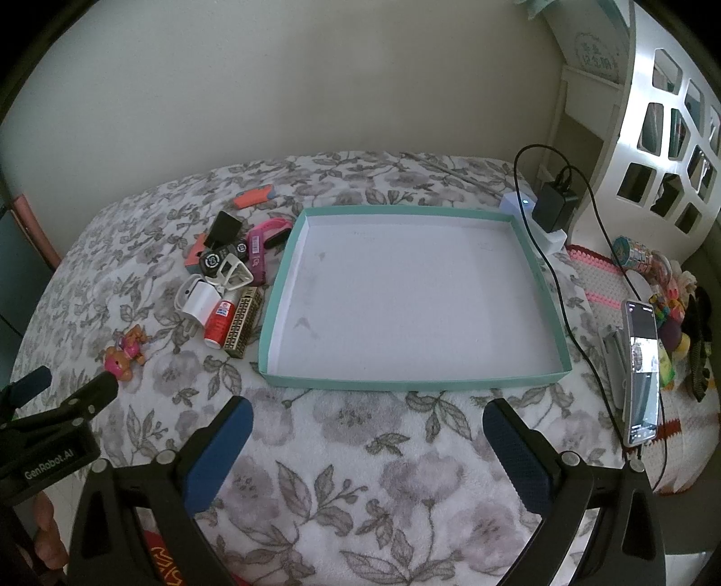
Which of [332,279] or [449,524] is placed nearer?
[449,524]

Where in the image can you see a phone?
(642, 370)

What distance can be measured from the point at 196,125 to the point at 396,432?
30.03 inches

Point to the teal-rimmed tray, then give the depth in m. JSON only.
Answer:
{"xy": [406, 385], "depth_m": 0.231}

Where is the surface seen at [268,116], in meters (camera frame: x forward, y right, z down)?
(0.472, -0.216, -0.449)

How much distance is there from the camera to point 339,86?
41.9 cm

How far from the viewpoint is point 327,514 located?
18.6cm

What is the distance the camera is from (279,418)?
235mm

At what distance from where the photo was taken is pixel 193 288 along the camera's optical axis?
286 mm

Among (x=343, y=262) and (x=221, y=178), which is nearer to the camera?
(x=343, y=262)

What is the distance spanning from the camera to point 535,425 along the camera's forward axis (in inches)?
8.49

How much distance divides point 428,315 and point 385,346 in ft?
0.190

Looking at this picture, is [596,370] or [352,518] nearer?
[352,518]

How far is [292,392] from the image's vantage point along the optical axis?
0.248 meters

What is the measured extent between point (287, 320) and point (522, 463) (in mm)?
260

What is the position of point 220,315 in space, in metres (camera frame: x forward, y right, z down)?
(0.278, -0.161, -0.003)

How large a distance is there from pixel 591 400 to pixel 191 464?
0.341 meters

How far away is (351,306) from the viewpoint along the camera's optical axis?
294 mm

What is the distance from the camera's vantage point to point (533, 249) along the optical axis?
32.4 cm
